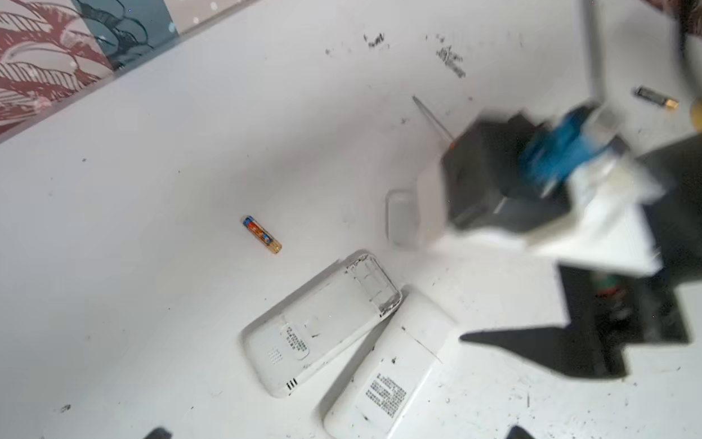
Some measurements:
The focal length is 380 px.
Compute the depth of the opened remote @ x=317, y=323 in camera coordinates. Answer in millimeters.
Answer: 310
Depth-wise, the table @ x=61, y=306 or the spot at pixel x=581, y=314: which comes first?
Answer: spot at pixel x=581, y=314
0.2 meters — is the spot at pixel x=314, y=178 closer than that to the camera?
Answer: nope
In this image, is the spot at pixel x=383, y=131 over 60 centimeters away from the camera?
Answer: nope
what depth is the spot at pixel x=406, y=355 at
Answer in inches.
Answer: 12.0
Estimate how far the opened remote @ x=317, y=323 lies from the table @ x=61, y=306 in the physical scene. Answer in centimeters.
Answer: 22.1
